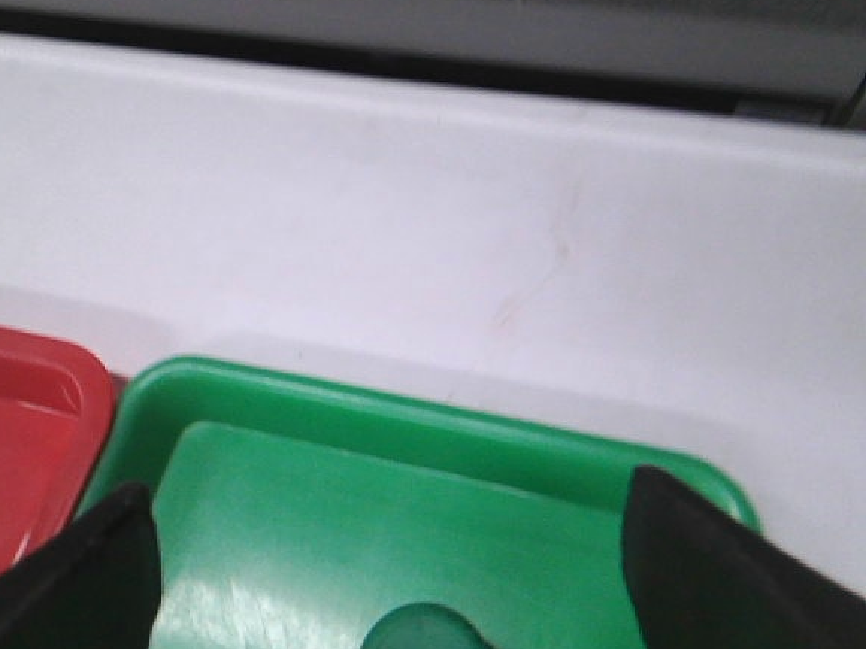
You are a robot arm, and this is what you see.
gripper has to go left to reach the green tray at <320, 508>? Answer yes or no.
yes
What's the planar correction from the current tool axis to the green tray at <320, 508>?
2.9 centimetres to the left, then 10.4 centimetres down
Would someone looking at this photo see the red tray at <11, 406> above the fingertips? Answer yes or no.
yes
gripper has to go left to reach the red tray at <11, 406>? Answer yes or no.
yes
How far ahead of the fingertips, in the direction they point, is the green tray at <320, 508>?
about 16.0 centimetres
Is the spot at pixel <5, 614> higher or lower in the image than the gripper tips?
lower
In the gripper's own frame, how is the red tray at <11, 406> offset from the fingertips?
17.0 centimetres to the left, then 7.7 centimetres down, then 20.3 centimetres forward
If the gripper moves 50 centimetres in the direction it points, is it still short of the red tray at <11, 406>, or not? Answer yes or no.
no
